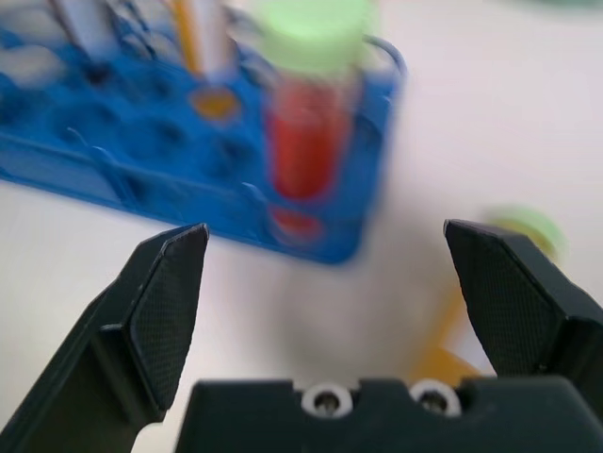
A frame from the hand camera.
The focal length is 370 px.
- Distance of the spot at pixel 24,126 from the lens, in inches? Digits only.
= 7.3
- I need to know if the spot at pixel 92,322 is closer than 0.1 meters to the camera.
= Yes
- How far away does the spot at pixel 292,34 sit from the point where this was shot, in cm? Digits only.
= 10.4
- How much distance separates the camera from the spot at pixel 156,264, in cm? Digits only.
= 7.4
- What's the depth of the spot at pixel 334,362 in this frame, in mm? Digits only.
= 177
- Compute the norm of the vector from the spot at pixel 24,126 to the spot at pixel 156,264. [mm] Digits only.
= 166
